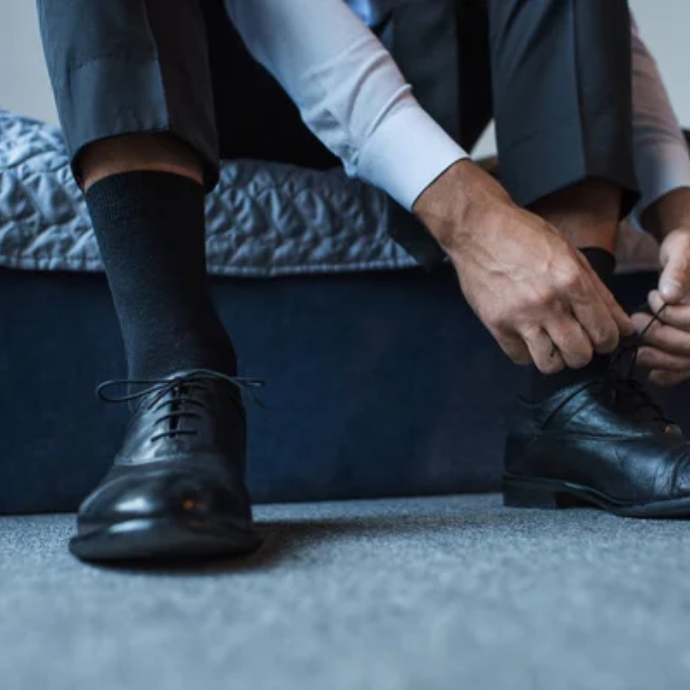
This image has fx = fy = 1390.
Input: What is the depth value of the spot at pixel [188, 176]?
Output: 104.2 centimeters.
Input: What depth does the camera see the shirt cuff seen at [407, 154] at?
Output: 112.6 centimeters.
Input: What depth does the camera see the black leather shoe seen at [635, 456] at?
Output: 110.5 centimeters.
